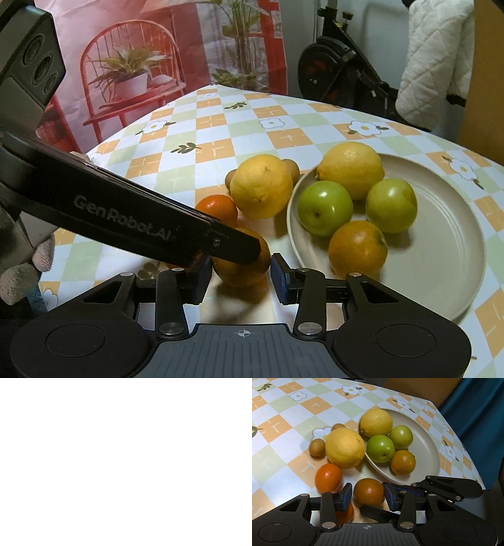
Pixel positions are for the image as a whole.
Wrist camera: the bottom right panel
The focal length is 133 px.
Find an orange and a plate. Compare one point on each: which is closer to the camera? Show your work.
Orange: pixel (368, 493), depth ≈ 14.7 cm
Plate: pixel (428, 445), depth ≈ 30.3 cm
Compare the depths: 14.7 < 30.3
Answer: orange
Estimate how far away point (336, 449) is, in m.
0.167
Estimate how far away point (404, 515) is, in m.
0.071
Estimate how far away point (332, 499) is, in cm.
9.3
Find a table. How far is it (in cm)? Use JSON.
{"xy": [273, 434], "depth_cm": 18.9}
